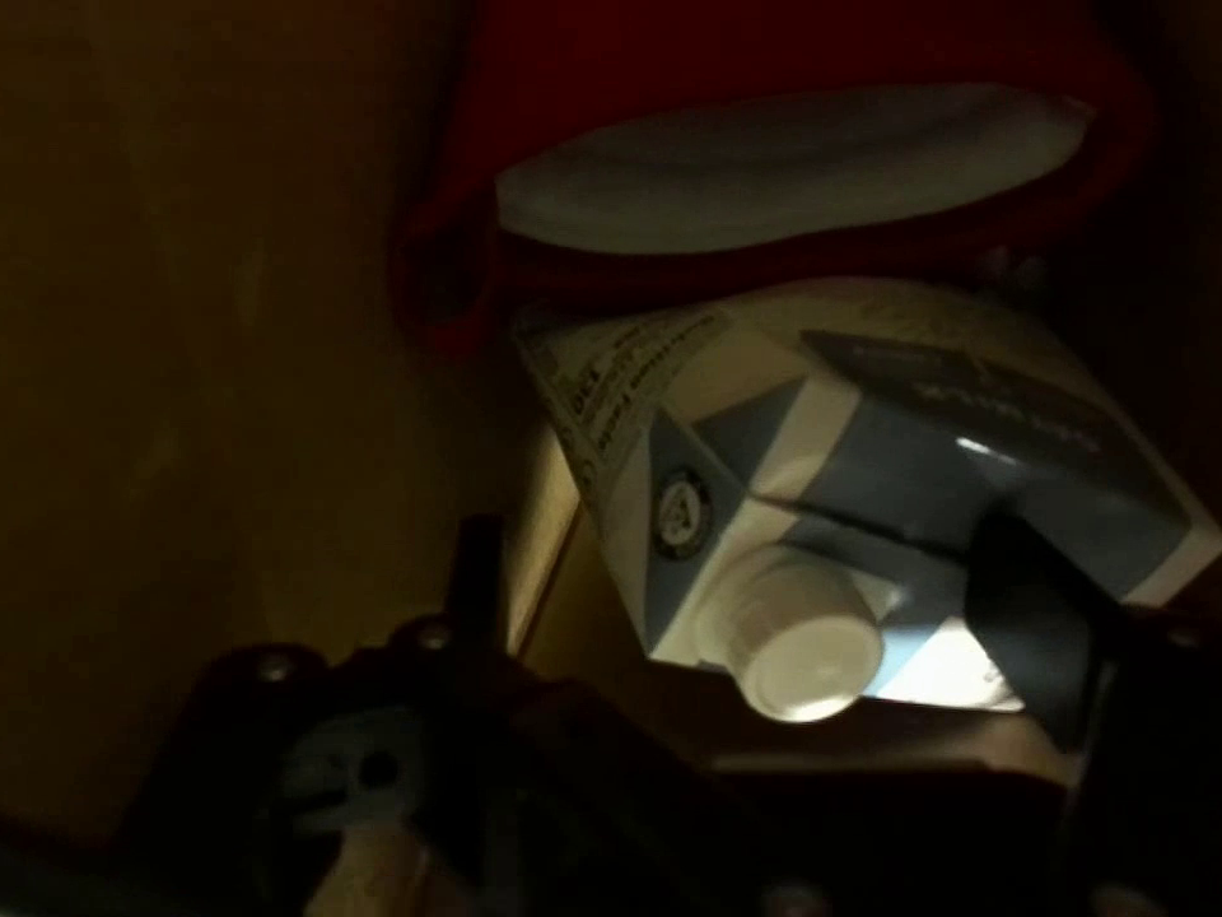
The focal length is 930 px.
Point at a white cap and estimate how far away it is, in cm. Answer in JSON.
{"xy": [787, 628], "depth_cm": 15.2}
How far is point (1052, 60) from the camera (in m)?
0.172
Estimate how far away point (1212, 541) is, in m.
0.171
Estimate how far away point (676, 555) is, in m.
0.168
